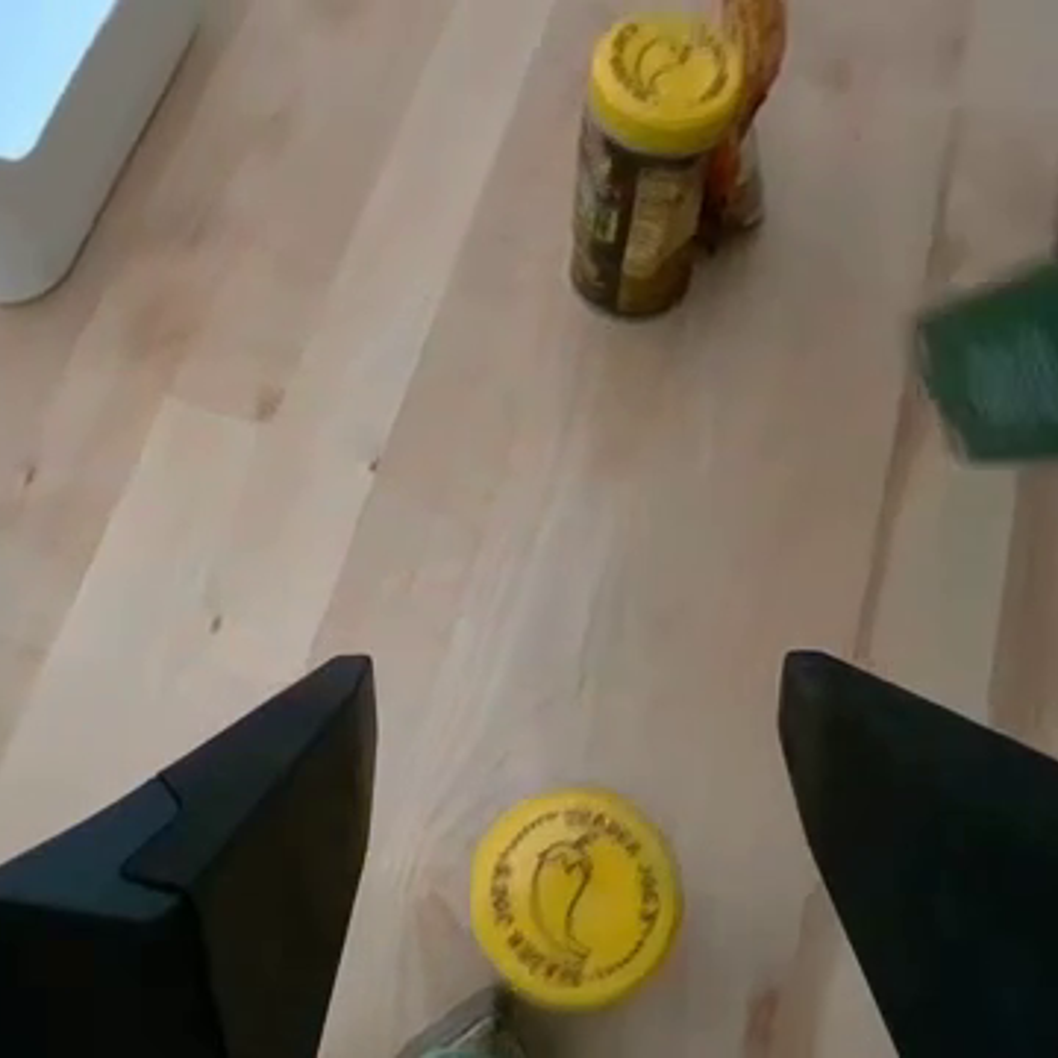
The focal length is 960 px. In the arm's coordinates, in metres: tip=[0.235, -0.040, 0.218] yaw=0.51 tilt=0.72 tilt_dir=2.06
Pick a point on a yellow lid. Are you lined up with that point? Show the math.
Yellow lid: at (577, 871)
Where the gripper would land if it went straight down: (515, 809)
Gap right in the picture: about 0.014 m
Gap up in the picture: about -0.014 m
Picture right, in the arm's axes = (cos(yaw), sin(yaw)) = (cos(0.51), sin(0.51)) = (0.873, 0.488)
Picture up, in the arm's axes = (-sin(yaw), cos(yaw)) = (-0.488, 0.873)
Move = gap right * picture right + gap up * picture up = 0.014 * (0.873, 0.488) + (-0.014) * (-0.488, 0.873) = (0.019, -0.005) m
Goal = tip + move = (0.235, -0.040) + (0.019, -0.005) = (0.254, -0.045) m
Distance to move = sqrt(0.019^2 + (-0.005)^2) = 0.01965 m
Lined up (within 0.02 m)? 0.01965 < 0.02, so yes
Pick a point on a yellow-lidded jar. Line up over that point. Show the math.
Yellow-lidded jar: at (668, 69)
Where the gripper would land if it went straight down: (515, 809)
Gap right in the picture: about 0.051 m
Gap up in the picture: about 0.221 m
Picture right, in the arm's axes = (cos(yaw), sin(yaw)) = (cos(0.51), sin(0.51)) = (0.873, 0.488)
Picture up, in the arm's axes = (-sin(yaw), cos(yaw)) = (-0.488, 0.873)
Move = gap right * picture right + gap up * picture up = 0.051 * (0.873, 0.488) + 0.221 * (-0.488, 0.873) = (-0.063, 0.218) m
Goal = tip + move = (0.235, -0.040) + (-0.063, 0.218) = (0.172, 0.178) m
Distance to move = sqrt((-0.063)^2 + 0.218^2) = 0.227 m
Already lined up (within 0.02 m)? 0.227 >= 0.02, so no
